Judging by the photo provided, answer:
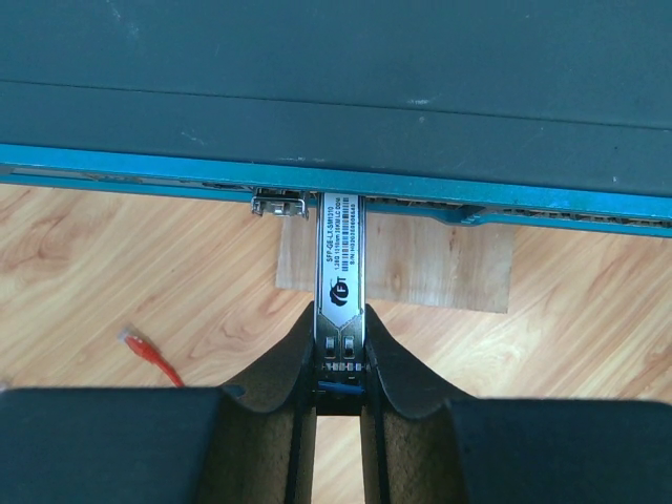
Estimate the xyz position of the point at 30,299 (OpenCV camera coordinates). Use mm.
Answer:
(-307, 44, 398)

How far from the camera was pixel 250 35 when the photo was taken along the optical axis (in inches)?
3.78

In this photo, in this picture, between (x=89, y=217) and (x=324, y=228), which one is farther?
(x=89, y=217)

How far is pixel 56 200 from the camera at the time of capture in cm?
40.5

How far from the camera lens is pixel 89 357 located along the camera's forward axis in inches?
15.50

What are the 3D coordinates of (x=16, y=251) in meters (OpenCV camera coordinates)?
(-0.324, -0.004, 0.401)

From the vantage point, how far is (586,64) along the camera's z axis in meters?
0.095

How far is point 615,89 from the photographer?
0.309 ft

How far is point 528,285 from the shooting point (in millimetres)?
400

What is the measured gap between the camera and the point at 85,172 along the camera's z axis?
0.332 ft

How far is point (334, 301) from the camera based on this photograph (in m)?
0.115

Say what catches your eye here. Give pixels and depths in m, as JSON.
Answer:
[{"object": "grey metal module", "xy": [338, 253], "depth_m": 0.115}, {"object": "switch port", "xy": [281, 203], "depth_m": 0.110}, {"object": "plug", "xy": [131, 336], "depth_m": 0.389}]

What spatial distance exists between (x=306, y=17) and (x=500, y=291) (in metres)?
0.345

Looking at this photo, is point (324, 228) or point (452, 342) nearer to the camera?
point (324, 228)

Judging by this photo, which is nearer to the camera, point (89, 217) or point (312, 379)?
point (312, 379)

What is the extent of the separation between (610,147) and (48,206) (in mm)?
473

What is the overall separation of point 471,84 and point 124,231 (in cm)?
39.5

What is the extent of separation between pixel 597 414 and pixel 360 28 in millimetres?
93
